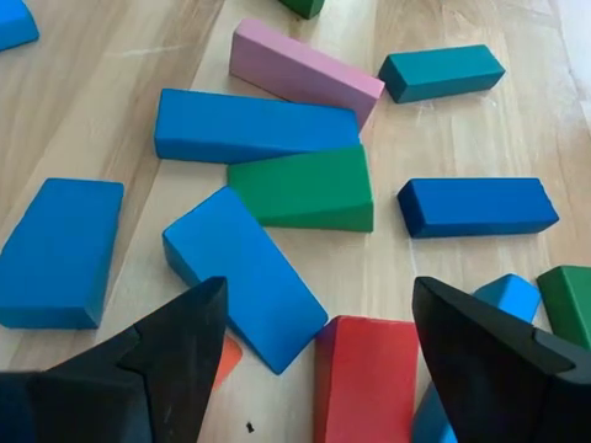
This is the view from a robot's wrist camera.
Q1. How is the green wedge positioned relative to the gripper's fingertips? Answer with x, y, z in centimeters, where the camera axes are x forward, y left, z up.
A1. (5.4, 0.1, 3.1)

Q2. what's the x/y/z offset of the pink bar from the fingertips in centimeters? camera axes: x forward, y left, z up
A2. (7.5, 0.1, 8.8)

